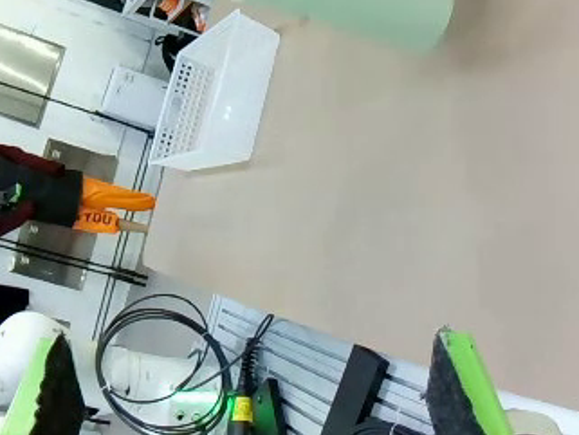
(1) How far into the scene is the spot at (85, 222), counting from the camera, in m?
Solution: Depth: 3.708 m.
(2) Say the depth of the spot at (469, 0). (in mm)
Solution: I'd say 533 mm.
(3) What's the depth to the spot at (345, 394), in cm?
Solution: 77.6 cm or so.
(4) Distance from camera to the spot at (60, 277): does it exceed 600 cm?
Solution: no
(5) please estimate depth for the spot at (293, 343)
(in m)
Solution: It's about 0.932 m away.
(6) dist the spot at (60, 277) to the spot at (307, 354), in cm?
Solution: roughly 363.9 cm
